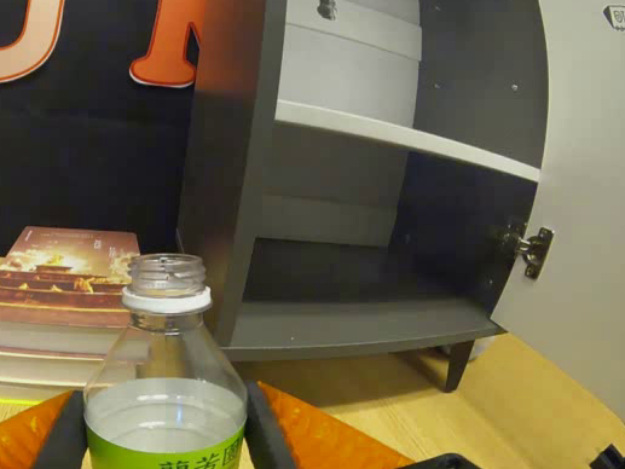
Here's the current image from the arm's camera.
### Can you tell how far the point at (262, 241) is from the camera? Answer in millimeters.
570 millimeters from the camera.

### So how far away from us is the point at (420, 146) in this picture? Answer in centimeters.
Around 32.4 centimeters.

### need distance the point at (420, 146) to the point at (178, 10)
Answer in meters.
About 0.529 meters, straight-line.

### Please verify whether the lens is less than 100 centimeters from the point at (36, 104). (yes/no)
yes

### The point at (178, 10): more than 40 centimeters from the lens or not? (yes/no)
yes

